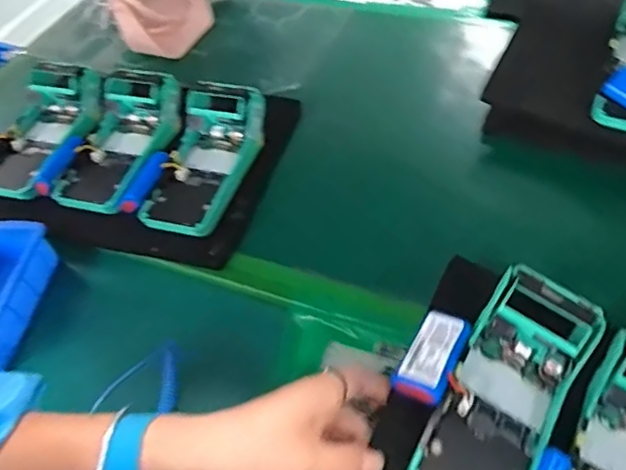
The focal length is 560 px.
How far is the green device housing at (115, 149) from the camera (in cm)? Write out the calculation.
Endpoints: (158, 72), (91, 211)
Real size ≈ 16.6 cm
Size in the image = √((158 − 91)² + (211 − 72)²) = 154 px
Depth = focal length × real size ÷ size in the image = 560 × 16.6 ÷ 154 = 60.4 cm
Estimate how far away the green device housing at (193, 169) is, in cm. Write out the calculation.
Endpoints: (239, 85), (177, 234)
Real size ≈ 16.7 cm
Size in the image = √((239 − 177)² + (234 − 85)²) = 161 px
Depth = focal length × real size ÷ size in the image = 560 × 16.7 ÷ 161 = 58.1 cm
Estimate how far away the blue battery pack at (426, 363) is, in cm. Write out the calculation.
Endpoints: (452, 316), (411, 398)
Real size ≈ 6.6 cm
Size in the image = √((452 − 411)² + (398 − 316)²) = 92 px
Depth = focal length × real size ÷ size in the image = 560 × 6.6 ÷ 92 = 40.2 cm
